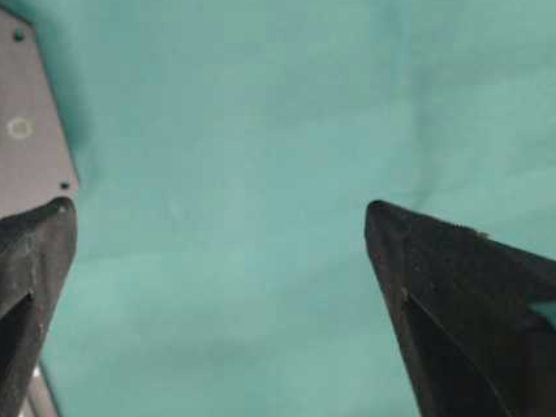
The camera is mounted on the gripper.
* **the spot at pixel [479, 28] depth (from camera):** 42.8 centimetres
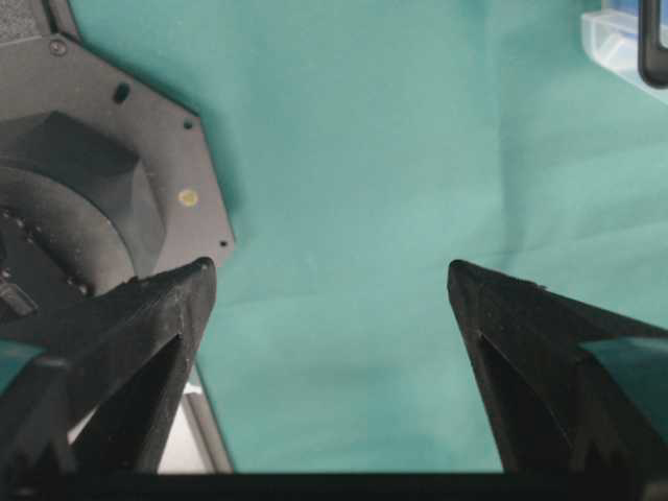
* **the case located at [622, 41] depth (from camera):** 35.0 centimetres
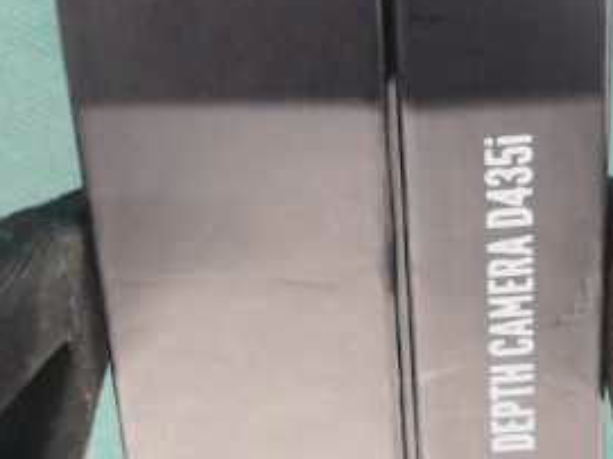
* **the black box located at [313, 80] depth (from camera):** 12.9 centimetres
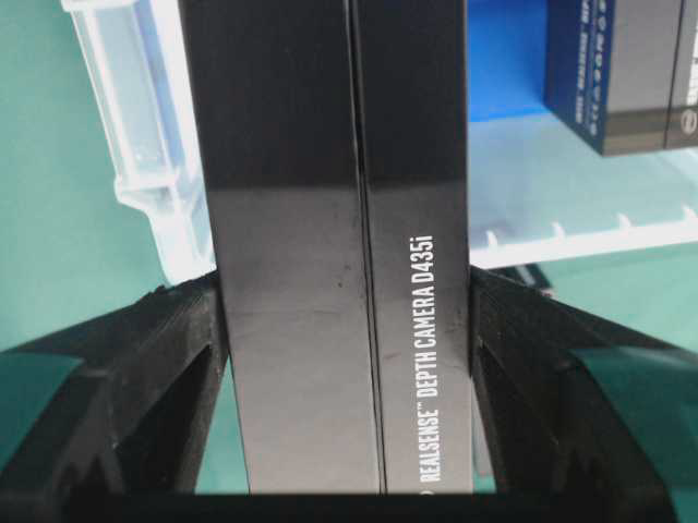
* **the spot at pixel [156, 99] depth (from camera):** 26.8 centimetres
